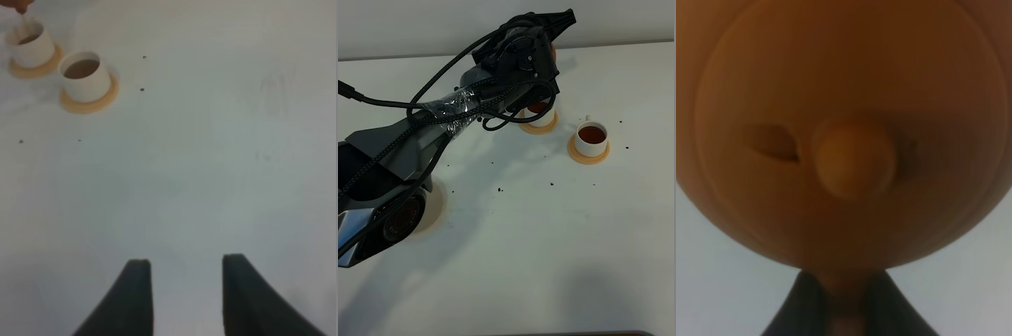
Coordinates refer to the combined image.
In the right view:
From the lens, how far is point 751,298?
25.5cm

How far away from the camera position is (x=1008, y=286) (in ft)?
0.837

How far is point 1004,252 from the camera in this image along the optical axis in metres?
0.249

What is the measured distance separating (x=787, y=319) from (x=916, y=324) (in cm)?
2.6

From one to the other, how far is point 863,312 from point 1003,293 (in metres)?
0.174

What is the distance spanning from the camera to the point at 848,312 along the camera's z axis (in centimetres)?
10.7

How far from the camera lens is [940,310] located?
0.263 m

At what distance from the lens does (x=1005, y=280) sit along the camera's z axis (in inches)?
10.00

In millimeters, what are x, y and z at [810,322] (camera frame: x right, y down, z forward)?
(-7, 32, 95)

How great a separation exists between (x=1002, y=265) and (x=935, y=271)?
0.117 feet

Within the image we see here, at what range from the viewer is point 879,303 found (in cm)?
10.1

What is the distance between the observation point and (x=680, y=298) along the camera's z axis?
258 mm

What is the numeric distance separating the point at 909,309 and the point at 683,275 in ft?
0.615

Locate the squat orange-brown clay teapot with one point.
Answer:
(844, 128)

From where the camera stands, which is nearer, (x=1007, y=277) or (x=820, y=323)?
(x=820, y=323)

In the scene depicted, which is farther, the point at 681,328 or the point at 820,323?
the point at 681,328

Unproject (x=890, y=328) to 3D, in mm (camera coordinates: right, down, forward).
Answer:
(9, 32, 92)
